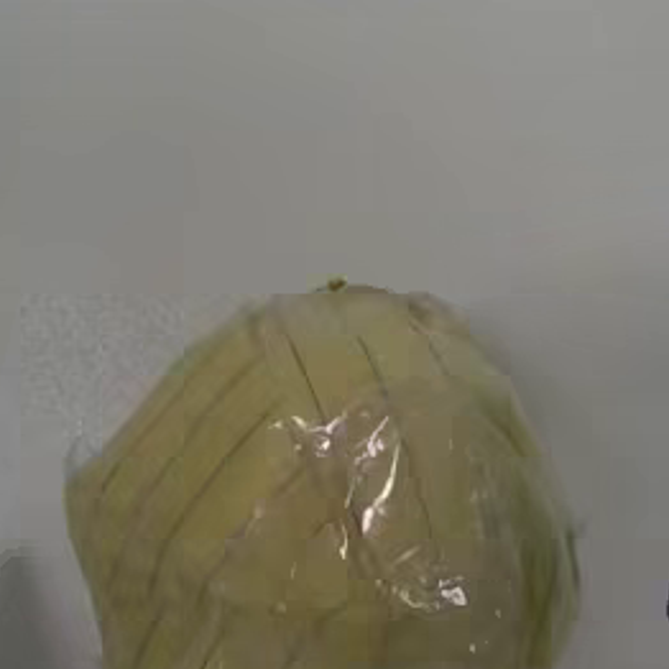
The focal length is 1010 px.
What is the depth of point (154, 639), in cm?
11.7
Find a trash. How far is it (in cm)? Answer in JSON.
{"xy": [330, 550], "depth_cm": 10.7}
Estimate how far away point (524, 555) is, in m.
0.112
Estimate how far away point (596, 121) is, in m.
0.183
